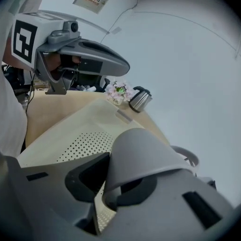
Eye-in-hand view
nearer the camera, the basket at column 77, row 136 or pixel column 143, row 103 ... basket at column 77, row 136
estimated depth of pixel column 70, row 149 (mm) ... 197
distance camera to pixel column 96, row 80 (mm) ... 1057
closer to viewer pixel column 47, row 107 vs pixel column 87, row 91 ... pixel column 47, row 107
